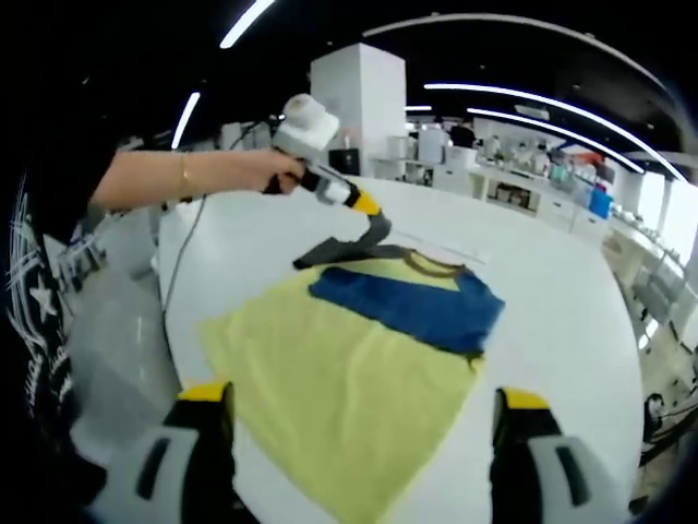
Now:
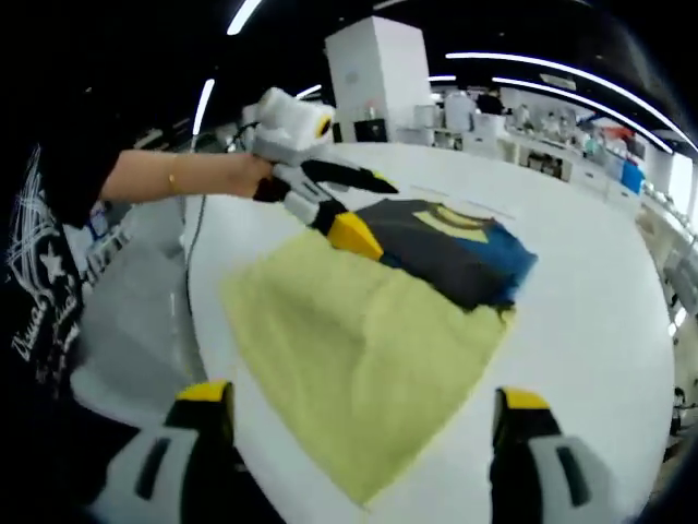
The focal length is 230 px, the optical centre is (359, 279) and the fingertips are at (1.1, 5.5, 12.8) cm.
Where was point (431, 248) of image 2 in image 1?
[405, 298]
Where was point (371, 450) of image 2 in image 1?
[361, 486]
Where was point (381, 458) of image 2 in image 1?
[371, 493]
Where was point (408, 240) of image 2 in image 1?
[384, 290]
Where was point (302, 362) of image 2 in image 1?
[288, 409]
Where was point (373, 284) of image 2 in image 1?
[352, 335]
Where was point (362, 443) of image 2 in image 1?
[352, 481]
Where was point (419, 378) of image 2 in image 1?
[400, 424]
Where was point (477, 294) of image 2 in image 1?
[449, 343]
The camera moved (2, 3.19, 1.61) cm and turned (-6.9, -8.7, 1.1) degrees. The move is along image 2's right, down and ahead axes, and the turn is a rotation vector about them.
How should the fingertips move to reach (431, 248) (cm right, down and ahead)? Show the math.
Match in image 1: (405, 298)
Lens distortion: too large to triangulate
Depth by eye: about 32.8 cm
Right of the camera: about 10.7 cm
Down from the camera: about -4.7 cm
From the fingertips = (right, down, depth) - fingertips = (10.7, -4.7, 32.8) - (1.1, 5.5, 12.8) = (9.6, -10.2, 20.0) cm
Between the fingers? no
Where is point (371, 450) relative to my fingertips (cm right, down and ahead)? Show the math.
Match in image 1: (361, 486)
Lens distortion: large, but it has little effect on this depth
With the camera's turn undone = (361, 486) rotated by (6.9, 8.7, -1.1) degrees = (398, 442)
Disparity in x = 398 - 371 = 27 px
Pixels from centre = 398 - 359 = 39 px
Depth = (focal length * move right - pixels from centre * move ahead) / disparity = (230 * 2 - 39 * 1.61) / 27 = (460 - 62.79) / 27 = 397.21 / 27 = 14.7 cm
Right of the camera: about 1.0 cm
Down from the camera: about 13.7 cm
From the fingertips = (right, down, depth) - fingertips = (1.0, 13.7, 14.7) - (1.1, 5.5, 12.8) = (-0.1, 8.2, 1.9) cm
Between the fingers? no
